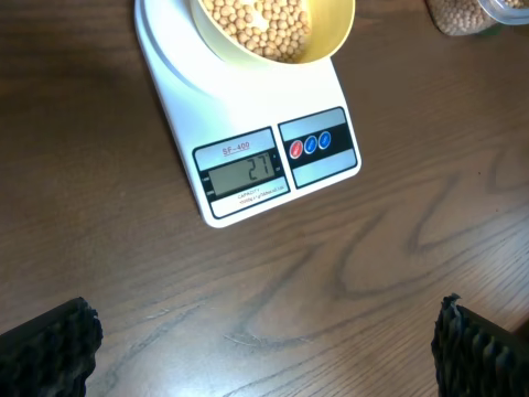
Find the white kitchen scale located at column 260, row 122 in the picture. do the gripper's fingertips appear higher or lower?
The gripper's fingertips are lower in the picture.
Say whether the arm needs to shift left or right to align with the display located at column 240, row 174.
For the display located at column 240, row 174, it's left.
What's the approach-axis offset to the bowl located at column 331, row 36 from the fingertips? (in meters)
0.214 meters along the approach axis.
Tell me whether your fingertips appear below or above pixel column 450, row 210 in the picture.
In the picture, the fingertips are below pixel column 450, row 210.
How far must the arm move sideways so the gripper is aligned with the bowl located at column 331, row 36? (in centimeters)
4.5 centimeters to the right or so.
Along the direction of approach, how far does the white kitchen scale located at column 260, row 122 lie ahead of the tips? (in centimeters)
The white kitchen scale located at column 260, row 122: 20.9 centimeters.
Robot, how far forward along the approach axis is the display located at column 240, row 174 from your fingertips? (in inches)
That'd be 7.3 inches.
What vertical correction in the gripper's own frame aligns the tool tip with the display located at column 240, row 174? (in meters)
It's 0.033 meters down in the gripper's frame.
